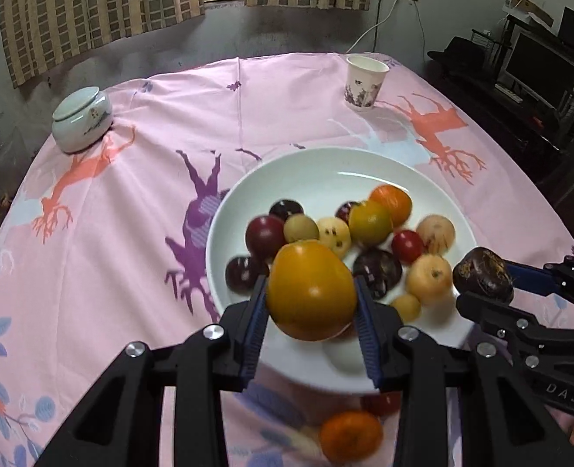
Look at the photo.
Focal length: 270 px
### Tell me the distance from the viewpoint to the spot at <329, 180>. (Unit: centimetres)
It's roughly 29.4 centimetres from the lens.

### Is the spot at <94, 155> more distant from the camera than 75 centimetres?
Nope

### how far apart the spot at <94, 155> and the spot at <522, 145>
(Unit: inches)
It's about 47.9 inches.

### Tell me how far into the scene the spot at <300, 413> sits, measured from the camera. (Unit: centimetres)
17.3 centimetres from the camera.

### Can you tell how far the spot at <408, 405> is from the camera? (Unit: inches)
Looks like 1.9 inches.

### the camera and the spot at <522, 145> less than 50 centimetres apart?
Nope

